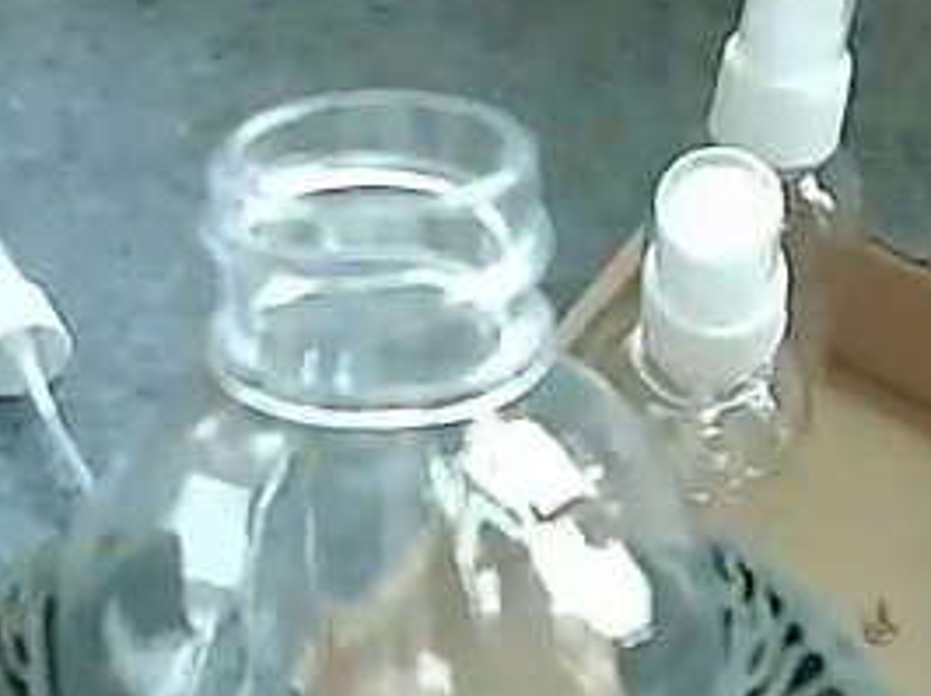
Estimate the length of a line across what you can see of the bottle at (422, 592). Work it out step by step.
Physical span ≈ 4.4 cm
Endpoints: (57, 592), (715, 592)
Span in pixels = 715 − 57 = 658 px
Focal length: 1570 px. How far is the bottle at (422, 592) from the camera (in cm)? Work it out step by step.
Distance = focal length × physical span ÷ span in pixels = 1570 × 4.4 ÷ 658 = 10.5 cm
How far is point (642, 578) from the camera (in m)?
0.10
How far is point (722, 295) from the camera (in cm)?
22.8
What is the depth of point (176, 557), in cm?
10.2
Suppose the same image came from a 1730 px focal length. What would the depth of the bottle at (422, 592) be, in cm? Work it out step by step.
Distance = focal length × physical span ÷ span in pixels = 1730 × 4.4 ÷ 658 = 11.6 cm
